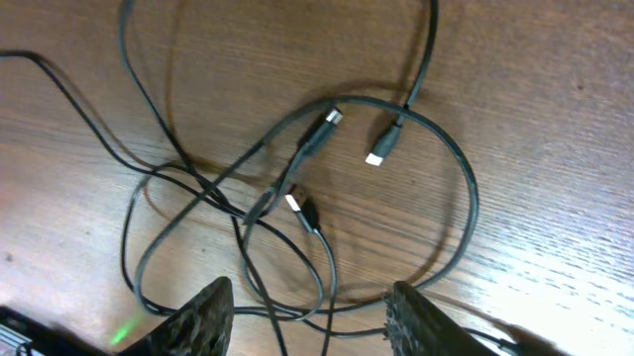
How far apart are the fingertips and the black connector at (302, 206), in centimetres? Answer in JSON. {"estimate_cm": 11.0}
